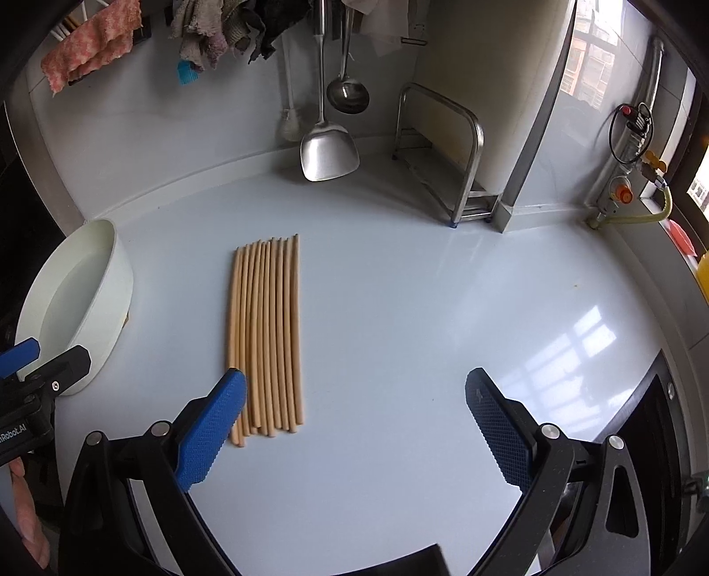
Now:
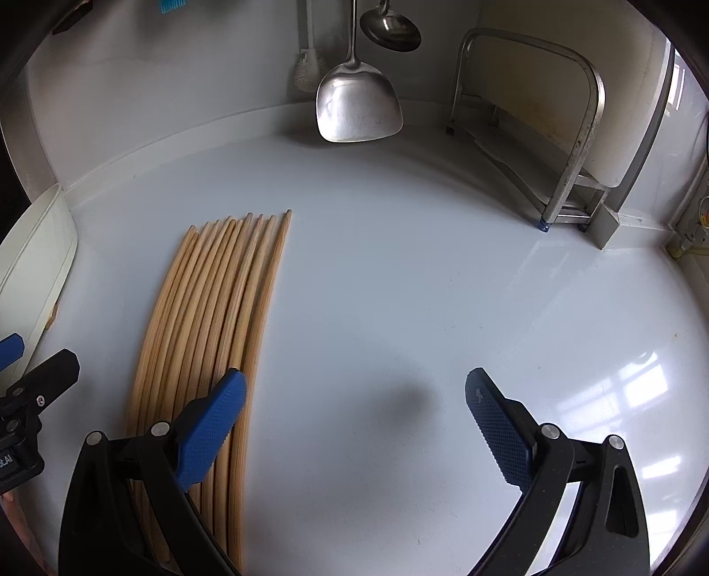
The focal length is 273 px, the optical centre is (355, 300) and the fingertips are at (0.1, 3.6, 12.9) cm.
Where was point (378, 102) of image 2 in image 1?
[342, 151]
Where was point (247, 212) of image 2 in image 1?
[271, 237]
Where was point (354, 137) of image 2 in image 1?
[327, 176]
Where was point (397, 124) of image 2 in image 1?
[355, 164]
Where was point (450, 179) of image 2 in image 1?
[391, 200]
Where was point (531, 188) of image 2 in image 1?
[443, 201]
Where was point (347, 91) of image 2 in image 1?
[321, 144]
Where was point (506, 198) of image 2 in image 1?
[428, 208]
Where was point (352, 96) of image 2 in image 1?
[325, 148]
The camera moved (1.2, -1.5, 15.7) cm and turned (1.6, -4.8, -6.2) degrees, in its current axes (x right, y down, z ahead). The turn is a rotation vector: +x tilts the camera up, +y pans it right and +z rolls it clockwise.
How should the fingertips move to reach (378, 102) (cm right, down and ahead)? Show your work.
Same point in image 1: (342, 151)
Lens distortion: too large to triangulate
Depth by eye ≈ 23.3 cm
Right of the camera ≈ 2.5 cm
Down from the camera ≈ -21.1 cm
Offset = (right, down, depth) - fingertips = (2.5, -21.1, 23.3) - (0.1, 3.6, 12.9) = (2.4, -24.7, 10.4) cm
Between the fingers? no
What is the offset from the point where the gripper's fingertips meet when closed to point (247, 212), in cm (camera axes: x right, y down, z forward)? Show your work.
Same point in image 1: (271, 237)
Lens distortion: small
With the camera's turn undone = (271, 237) rotated by (-1.6, 4.8, 6.2) degrees = (302, 239)
Disparity in x = 302 - 247 = 55 px
Pixels from centre = 302 - 355 = -53 px
Depth = (focal length * move right - pixels from centre * move ahead) / disparity = (273 * 1.2 - (-53) * 15.7) / 55 = (327.6 - (-832.1)) / 55 = 1159.7 / 55 = 21.1 cm
Right of the camera ≈ -9.2 cm
Down from the camera ≈ -7.5 cm
Offset = (right, down, depth) - fingertips = (-9.2, -7.5, 21.1) - (0.1, 3.6, 12.9) = (-9.3, -11.1, 8.2) cm
Between the fingers? no
